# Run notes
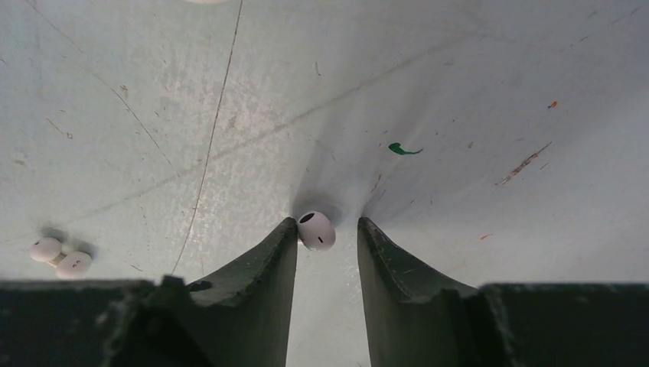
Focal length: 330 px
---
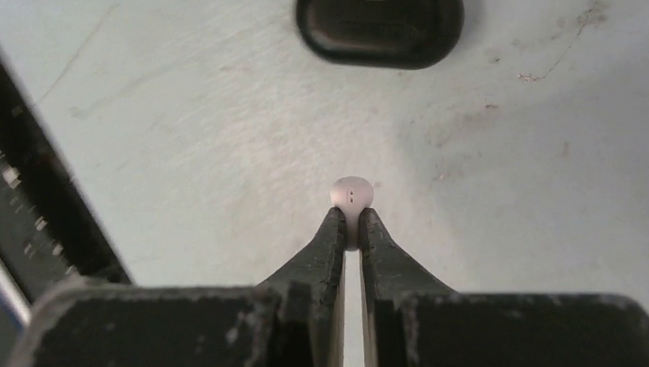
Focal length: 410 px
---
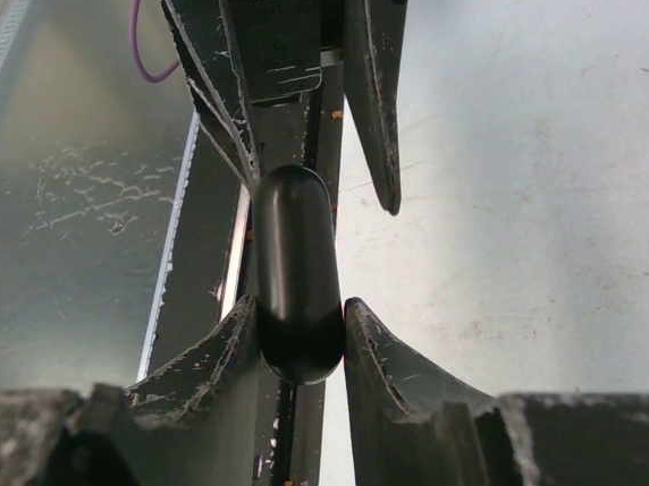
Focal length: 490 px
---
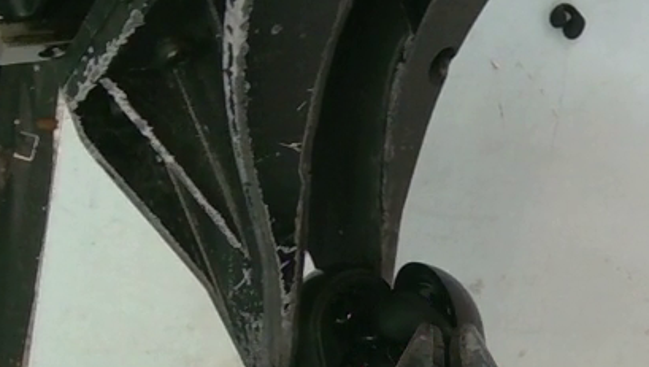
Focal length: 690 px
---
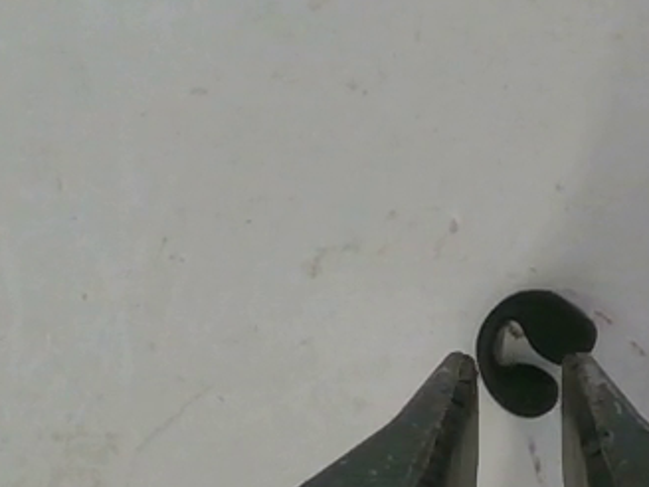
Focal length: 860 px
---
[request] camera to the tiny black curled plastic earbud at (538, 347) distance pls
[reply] 17.6 centimetres
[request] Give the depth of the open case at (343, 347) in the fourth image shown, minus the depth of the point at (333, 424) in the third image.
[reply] -19.2 centimetres
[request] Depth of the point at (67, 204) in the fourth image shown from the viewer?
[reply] 37.2 centimetres
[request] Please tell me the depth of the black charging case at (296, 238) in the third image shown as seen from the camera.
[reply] 13.6 centimetres
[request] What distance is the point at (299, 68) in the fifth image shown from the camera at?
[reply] 17.2 centimetres
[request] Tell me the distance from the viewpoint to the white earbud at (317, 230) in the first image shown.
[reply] 14.6 centimetres
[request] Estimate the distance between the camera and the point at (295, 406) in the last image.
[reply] 18.0 centimetres
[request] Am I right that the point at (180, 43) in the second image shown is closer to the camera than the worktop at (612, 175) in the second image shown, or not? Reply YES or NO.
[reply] NO
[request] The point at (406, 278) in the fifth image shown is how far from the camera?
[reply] 17.8 centimetres
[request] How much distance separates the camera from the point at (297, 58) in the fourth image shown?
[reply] 12.0 centimetres
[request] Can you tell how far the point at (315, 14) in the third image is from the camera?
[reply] 20.0 centimetres
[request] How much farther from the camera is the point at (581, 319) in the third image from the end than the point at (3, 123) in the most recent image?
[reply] 16.1 centimetres
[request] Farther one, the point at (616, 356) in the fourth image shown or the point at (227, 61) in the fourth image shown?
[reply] The point at (616, 356) in the fourth image shown
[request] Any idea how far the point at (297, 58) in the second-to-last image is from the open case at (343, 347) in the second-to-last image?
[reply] 6.7 centimetres
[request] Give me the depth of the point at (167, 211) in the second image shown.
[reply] 22.8 centimetres
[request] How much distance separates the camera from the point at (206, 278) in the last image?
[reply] 17.6 centimetres
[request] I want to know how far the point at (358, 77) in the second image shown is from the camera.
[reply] 18.0 centimetres
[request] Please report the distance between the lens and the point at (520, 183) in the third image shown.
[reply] 38.4 centimetres
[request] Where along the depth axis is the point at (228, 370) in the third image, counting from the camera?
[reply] 8.9 centimetres
